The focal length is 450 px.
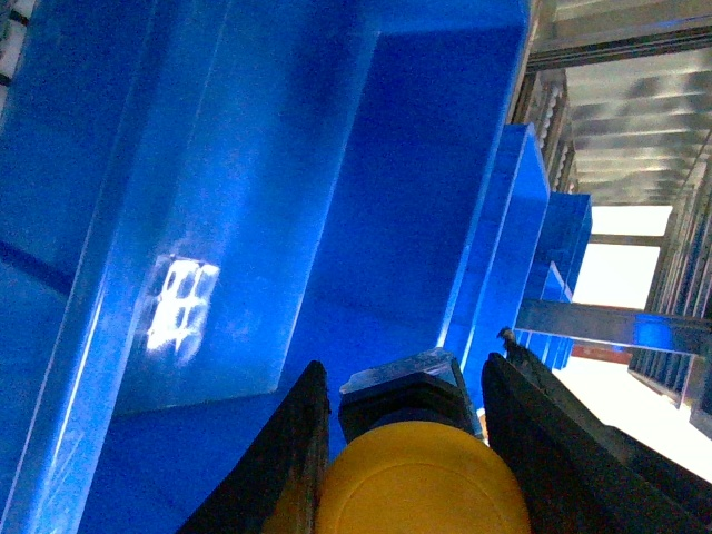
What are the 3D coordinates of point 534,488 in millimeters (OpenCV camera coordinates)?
(28, 33, 68)

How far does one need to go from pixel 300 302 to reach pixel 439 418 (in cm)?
39.4

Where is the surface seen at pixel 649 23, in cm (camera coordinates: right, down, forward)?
(54.0, -45.8, 80.9)

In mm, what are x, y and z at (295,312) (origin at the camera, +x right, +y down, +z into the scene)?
(-63, 41, 472)

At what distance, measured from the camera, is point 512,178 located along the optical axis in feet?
1.684

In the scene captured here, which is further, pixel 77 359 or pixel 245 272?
pixel 245 272

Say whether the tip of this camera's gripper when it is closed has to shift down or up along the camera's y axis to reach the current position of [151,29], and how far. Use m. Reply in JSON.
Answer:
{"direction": "up", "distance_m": 0.091}

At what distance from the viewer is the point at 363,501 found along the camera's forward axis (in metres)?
0.071

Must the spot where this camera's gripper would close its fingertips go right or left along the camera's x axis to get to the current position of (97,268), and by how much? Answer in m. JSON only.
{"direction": "left", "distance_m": 0.081}

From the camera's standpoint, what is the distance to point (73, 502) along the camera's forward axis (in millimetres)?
132

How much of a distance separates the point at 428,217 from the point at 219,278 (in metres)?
0.201

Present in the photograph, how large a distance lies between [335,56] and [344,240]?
18.3 cm

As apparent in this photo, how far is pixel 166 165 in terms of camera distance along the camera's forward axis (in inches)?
5.12

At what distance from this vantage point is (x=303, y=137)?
0.424m

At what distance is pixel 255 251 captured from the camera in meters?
0.405

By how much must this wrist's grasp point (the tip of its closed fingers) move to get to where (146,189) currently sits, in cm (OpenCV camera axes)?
(-6.9, -4.5, 2.5)

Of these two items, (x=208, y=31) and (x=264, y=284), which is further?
(x=264, y=284)

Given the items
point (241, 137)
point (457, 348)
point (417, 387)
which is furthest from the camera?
point (457, 348)

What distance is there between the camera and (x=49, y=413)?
0.124m

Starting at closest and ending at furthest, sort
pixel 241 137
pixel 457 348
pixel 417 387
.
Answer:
pixel 417 387 → pixel 241 137 → pixel 457 348

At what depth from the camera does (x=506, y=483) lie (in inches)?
2.80

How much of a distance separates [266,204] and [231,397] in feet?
0.597

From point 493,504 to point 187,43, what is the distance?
13.6 cm

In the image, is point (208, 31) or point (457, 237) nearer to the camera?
point (208, 31)

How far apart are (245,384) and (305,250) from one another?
0.478 ft

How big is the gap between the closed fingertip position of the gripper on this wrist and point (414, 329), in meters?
0.318

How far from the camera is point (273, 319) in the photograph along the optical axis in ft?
1.458
